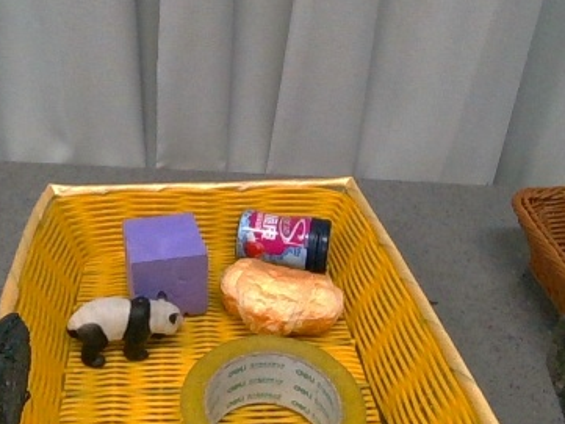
### how far away is the point at column 290, row 166 from the camera in this shot
(in metres)
0.714

### In this picture, how far from the camera is the point at column 7, row 136? (in metres)
0.685

### camera-to-point at column 64, row 77 minus camera-to-point at column 138, row 340? (in metres)
0.199

### Camera-to-point at column 443, row 130 range? (in metres)
0.702

### How far away from the viewer does the point at column 251, row 249 sit? (in metres)
0.523

### Can you tell how far the point at column 179, row 296 is from the camera? (in metres)
0.474

